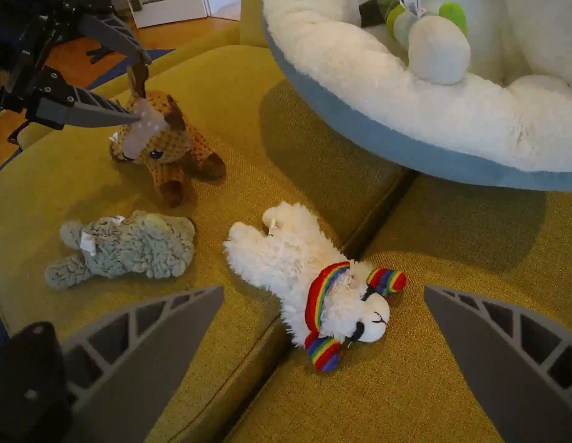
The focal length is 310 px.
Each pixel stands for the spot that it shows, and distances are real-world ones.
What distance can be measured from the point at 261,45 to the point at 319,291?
27.34 inches

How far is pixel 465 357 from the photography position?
0.264 feet

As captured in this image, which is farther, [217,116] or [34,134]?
[34,134]

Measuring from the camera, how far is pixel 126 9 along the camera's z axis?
10.566ft

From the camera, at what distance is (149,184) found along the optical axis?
14.62 inches

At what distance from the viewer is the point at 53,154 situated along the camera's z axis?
45.7 centimetres

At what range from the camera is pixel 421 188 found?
349mm

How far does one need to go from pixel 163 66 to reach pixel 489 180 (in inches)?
30.34

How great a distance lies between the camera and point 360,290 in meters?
0.23

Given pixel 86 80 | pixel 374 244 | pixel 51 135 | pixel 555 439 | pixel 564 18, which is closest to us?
pixel 555 439

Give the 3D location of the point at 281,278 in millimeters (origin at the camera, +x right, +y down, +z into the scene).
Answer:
(-5, 48, 260)

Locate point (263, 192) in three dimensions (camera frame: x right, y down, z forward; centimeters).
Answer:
(-2.7, -3.3, 35.0)

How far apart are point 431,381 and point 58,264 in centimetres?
34.0

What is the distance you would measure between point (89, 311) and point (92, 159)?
246 millimetres

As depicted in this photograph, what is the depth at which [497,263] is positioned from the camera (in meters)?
0.26

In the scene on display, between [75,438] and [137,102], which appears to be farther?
[137,102]

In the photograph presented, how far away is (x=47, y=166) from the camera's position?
0.44 m

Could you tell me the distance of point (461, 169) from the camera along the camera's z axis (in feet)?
0.80

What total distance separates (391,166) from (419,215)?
9.5 centimetres

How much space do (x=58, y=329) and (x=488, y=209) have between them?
1.453ft

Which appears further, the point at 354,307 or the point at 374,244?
the point at 374,244

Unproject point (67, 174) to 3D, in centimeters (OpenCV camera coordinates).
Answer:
(-31.0, -6.4, 41.6)

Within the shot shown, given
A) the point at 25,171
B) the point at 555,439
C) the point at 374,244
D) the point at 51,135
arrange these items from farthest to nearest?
1. the point at 51,135
2. the point at 25,171
3. the point at 374,244
4. the point at 555,439
